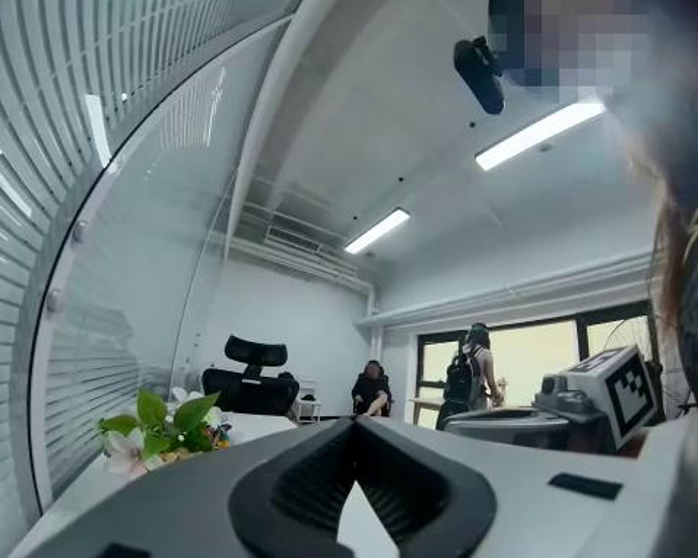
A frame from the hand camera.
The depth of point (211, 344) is 2.98 m.
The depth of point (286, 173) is 2.83 m.
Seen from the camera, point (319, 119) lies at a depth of 2.12 m.
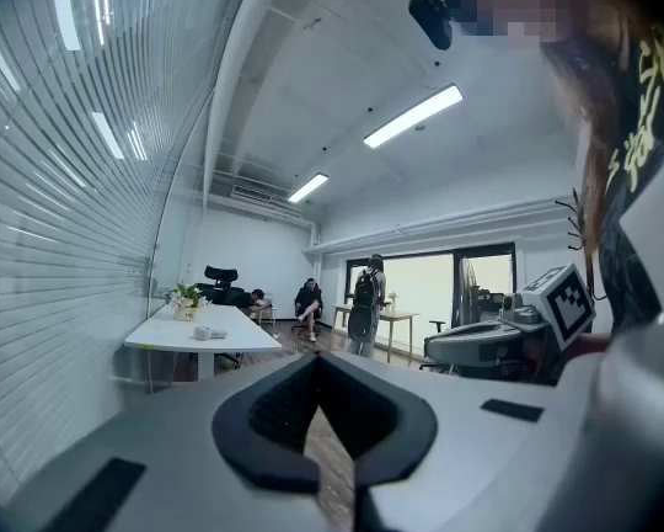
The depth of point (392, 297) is 3.04 m.
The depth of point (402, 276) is 3.61 m.
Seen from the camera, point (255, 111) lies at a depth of 2.01 m.
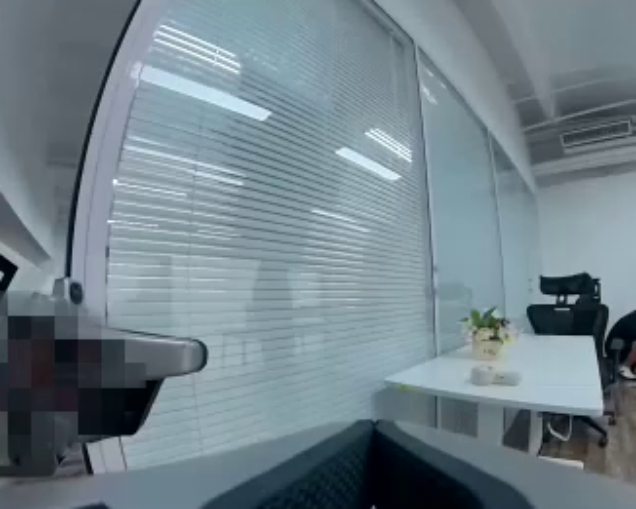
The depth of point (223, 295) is 0.63 m.
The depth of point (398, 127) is 1.15 m.
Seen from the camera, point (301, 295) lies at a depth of 0.76 m.
